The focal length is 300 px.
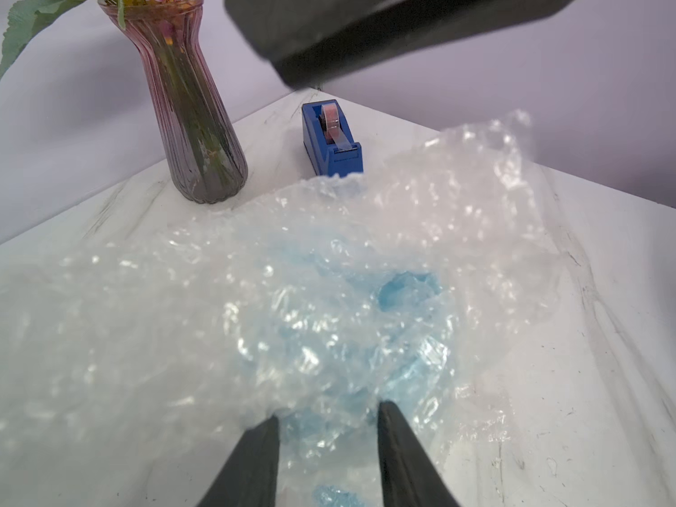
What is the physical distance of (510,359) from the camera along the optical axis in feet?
0.93

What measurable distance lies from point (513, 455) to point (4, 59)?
500mm

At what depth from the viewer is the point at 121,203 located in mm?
426

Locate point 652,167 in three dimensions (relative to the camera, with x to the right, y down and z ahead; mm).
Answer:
(476, -122, 459)

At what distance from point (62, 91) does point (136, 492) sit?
44.0cm

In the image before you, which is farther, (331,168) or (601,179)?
(601,179)

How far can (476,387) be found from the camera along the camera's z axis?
26.7cm

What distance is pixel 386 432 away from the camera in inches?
3.28

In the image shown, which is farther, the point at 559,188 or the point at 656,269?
the point at 559,188

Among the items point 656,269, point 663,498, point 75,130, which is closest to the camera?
point 663,498

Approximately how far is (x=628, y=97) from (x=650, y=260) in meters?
0.23

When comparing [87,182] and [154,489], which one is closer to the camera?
[154,489]

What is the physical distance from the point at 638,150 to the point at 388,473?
2.011ft

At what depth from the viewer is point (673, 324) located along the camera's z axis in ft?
1.00

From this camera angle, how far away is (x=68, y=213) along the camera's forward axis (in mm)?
414

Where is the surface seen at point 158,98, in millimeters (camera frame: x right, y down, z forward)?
(-207, -168, 342)

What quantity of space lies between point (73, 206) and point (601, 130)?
80.7 centimetres

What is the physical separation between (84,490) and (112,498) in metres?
0.02

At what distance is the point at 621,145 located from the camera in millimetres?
465

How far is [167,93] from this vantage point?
0.34m

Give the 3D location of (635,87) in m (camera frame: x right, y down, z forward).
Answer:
(0.418, -0.218, 0.424)

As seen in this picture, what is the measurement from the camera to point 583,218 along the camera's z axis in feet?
1.33

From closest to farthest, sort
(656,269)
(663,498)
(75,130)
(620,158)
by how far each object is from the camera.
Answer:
(663,498), (656,269), (75,130), (620,158)
